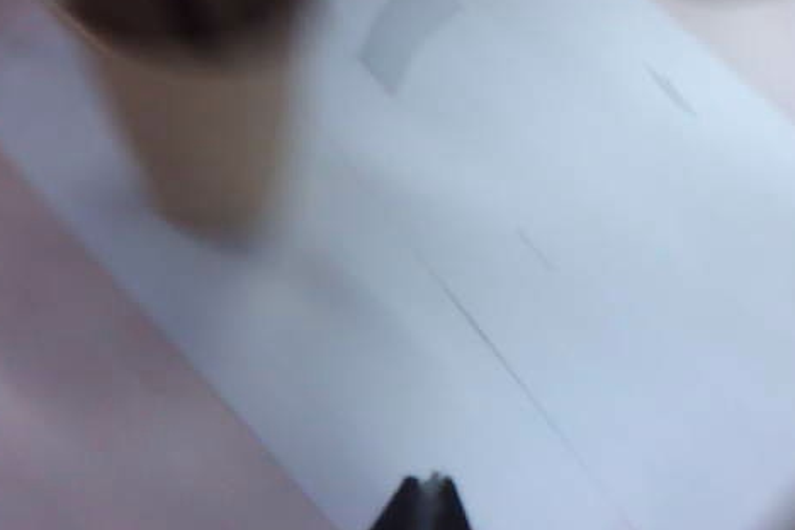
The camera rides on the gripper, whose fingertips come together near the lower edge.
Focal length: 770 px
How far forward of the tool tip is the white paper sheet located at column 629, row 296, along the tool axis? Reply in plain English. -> 0.182 meters from the fingertips.
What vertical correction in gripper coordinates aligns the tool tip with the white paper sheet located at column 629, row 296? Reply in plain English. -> Shift 0.102 meters down.
